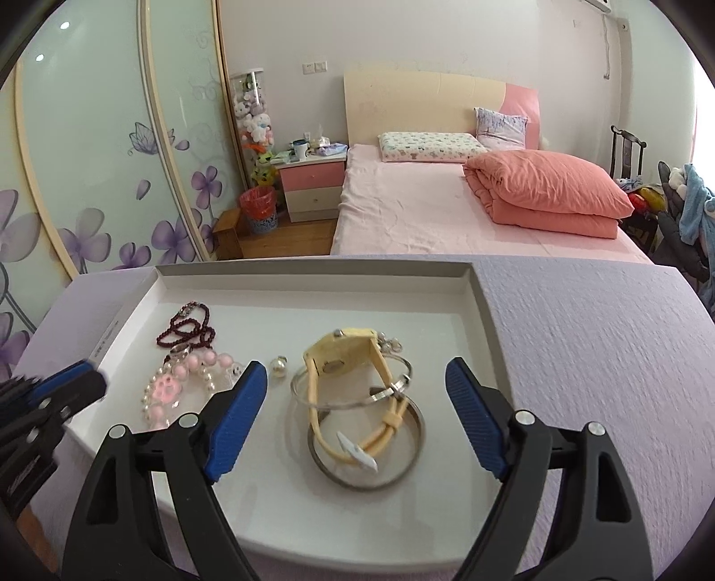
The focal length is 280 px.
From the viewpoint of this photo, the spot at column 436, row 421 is 15 cm away.
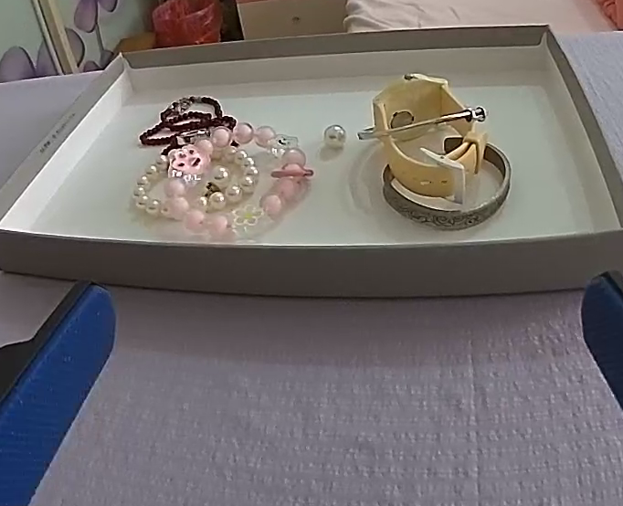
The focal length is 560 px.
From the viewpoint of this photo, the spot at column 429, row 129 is 30 cm away.
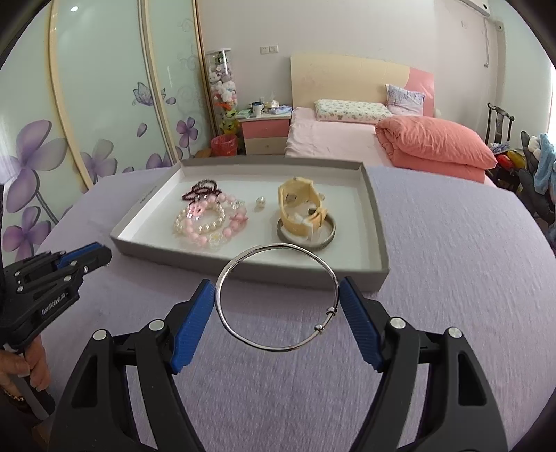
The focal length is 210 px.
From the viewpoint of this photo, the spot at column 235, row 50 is 156 cm away.
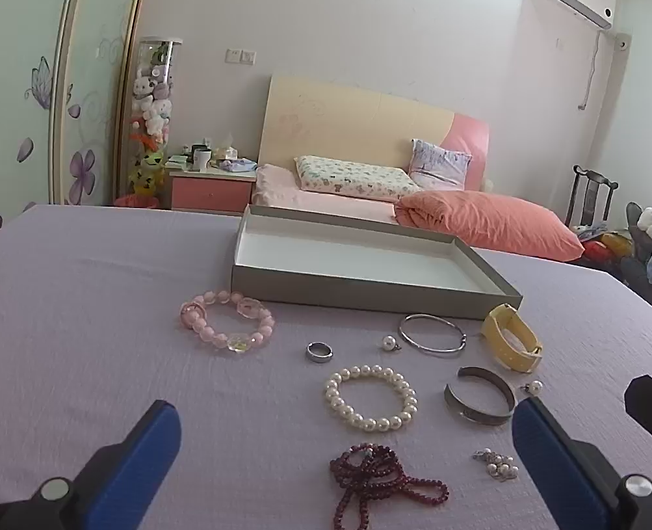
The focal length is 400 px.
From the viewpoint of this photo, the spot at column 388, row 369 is 31 cm away.
